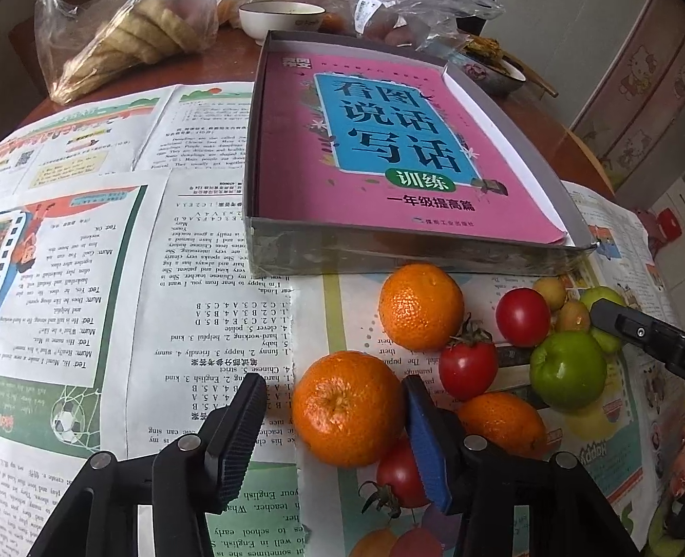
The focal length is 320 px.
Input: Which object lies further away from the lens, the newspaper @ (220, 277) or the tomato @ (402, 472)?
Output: The newspaper.
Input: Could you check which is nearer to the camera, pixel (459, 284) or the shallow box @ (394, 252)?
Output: The shallow box @ (394, 252).
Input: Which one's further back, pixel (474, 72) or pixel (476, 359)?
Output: Pixel (474, 72).
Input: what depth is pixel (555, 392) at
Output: Roughly 0.126m.
